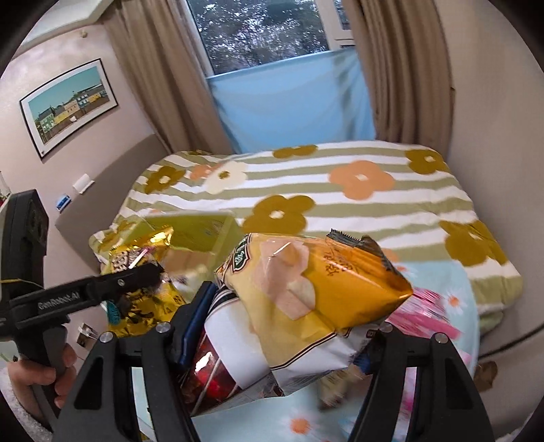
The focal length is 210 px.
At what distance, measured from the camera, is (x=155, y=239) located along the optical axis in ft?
0.678

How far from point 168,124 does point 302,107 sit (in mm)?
1062

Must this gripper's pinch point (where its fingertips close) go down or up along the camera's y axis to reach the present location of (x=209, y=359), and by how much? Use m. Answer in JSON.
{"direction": "down", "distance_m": 0.021}

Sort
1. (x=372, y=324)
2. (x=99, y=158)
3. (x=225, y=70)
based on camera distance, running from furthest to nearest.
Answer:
(x=225, y=70) > (x=99, y=158) > (x=372, y=324)

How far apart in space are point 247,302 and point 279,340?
0.070 feet

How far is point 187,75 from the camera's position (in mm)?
1138

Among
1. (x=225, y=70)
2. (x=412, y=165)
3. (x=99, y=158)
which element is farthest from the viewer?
(x=225, y=70)

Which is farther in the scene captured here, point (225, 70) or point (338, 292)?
point (225, 70)

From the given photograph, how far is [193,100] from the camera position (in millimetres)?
1269

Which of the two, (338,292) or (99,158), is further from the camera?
(99,158)

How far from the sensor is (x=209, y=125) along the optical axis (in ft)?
4.660

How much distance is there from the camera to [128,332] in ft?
0.478

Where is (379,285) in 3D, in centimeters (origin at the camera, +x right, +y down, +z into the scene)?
(3.9, 1.9, 6.7)

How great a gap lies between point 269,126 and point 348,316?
5.144 feet

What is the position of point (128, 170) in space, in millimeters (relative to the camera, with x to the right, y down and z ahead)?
(-1028, -441, 1198)

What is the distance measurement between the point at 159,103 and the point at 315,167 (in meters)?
1.355

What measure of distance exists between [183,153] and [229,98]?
55.0 centimetres

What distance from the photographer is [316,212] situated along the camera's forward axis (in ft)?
2.522

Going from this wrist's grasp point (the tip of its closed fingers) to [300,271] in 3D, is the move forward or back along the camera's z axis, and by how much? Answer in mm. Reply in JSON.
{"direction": "back", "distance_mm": 48}

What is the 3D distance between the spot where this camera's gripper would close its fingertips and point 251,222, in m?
0.718

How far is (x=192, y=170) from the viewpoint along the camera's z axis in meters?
1.320

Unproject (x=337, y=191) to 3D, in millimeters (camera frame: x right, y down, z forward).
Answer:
(266, -163, 816)

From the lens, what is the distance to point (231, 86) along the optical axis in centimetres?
123.5

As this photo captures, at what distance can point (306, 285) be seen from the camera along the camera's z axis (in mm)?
78

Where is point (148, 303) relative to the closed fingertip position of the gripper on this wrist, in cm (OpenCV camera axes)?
(-11.6, 3.0, 3.3)

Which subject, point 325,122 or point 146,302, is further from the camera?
point 325,122

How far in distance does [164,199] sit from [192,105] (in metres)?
0.796
